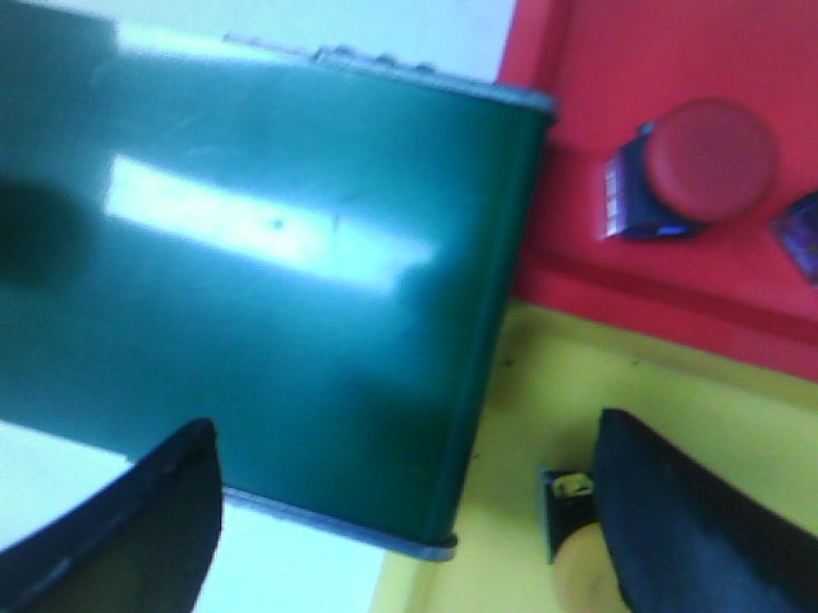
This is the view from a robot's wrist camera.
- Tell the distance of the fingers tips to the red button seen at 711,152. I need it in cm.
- 13.7 centimetres
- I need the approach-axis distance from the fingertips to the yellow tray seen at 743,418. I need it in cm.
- 13.2 centimetres
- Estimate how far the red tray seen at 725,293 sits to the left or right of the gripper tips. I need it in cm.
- 12.9 centimetres right
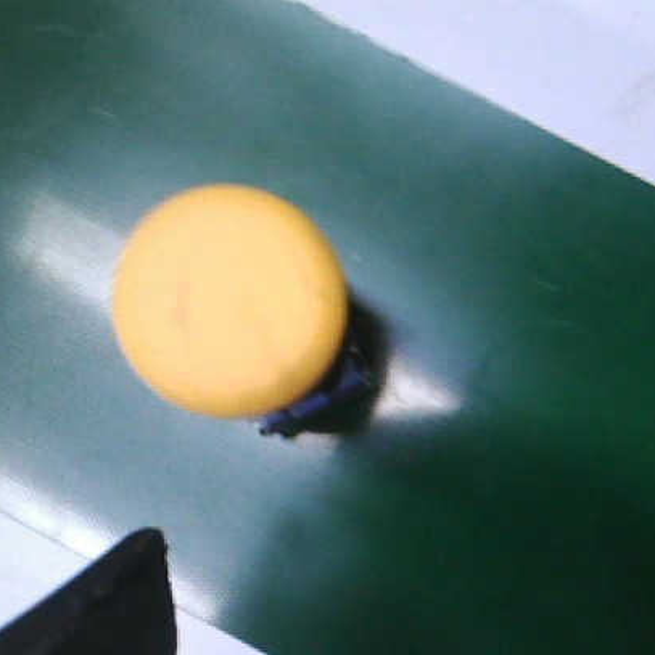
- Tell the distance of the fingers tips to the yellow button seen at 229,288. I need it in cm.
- 5.5 centimetres
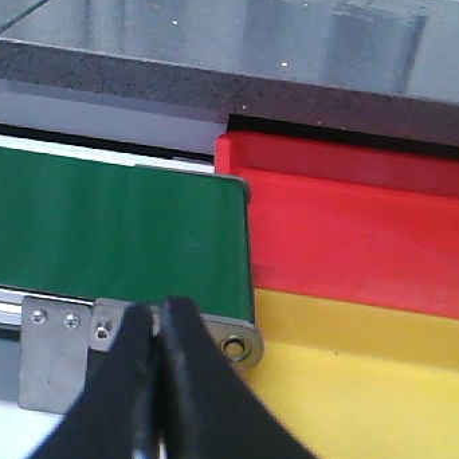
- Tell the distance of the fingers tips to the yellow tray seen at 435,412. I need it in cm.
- 30.4 centimetres
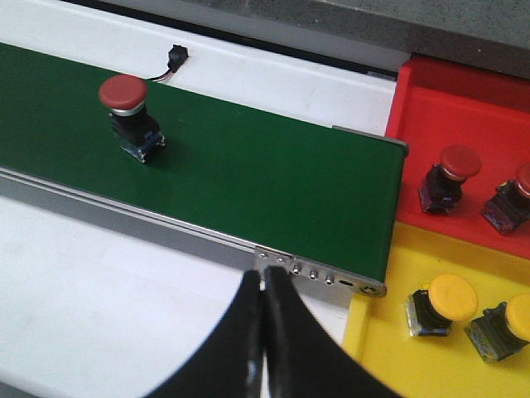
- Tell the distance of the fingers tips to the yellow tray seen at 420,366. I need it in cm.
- 29.8 centimetres
